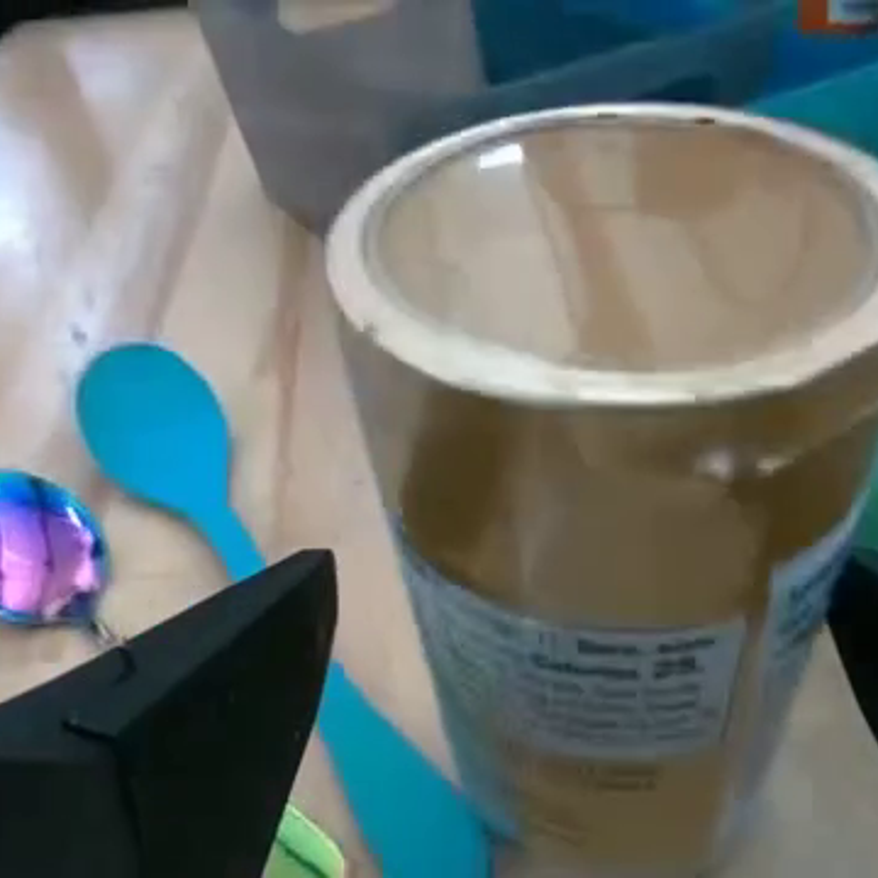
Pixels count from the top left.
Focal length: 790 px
<question>Which direction should a lid resting on the teal spoon at [210, 498] be shifted in the image to cover the jar at [628, 464] instead, left or right?</question>
<answer>right</answer>
<question>Which way, left or right, would the jar at [628, 464] travel in the picture if someone kicked it straight away from the teal spoon at [210, 498]?</question>
<answer>right</answer>
